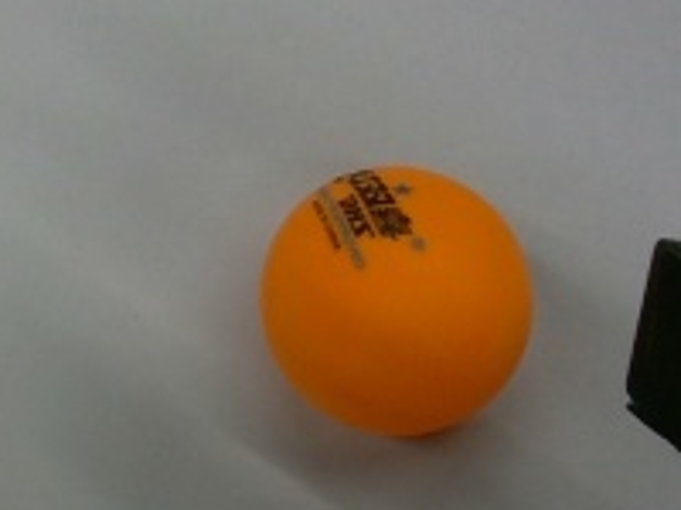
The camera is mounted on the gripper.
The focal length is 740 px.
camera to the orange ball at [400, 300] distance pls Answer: About 0.098 metres from the camera.
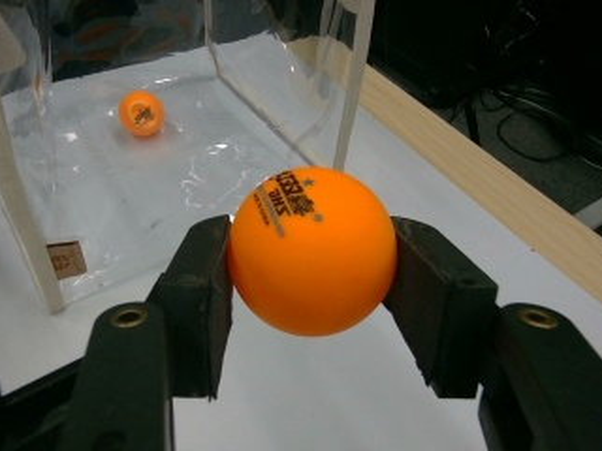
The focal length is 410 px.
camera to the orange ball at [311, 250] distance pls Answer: About 0.071 metres from the camera.
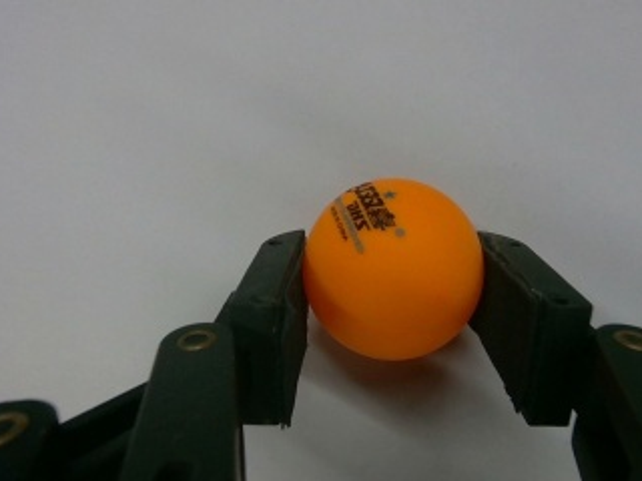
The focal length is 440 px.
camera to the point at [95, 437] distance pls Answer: About 0.063 metres from the camera.
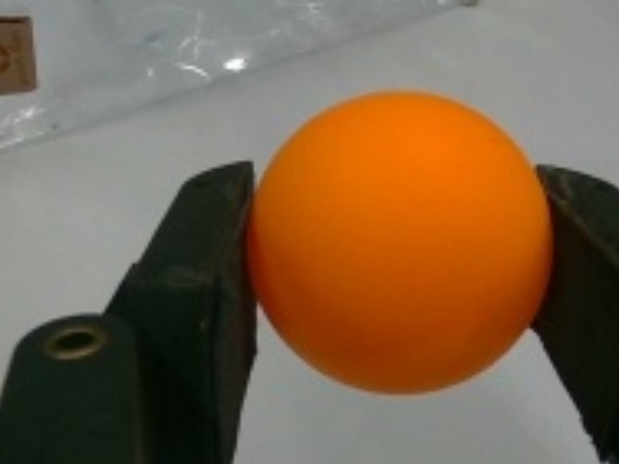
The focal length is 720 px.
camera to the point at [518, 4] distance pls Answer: About 0.361 metres from the camera.
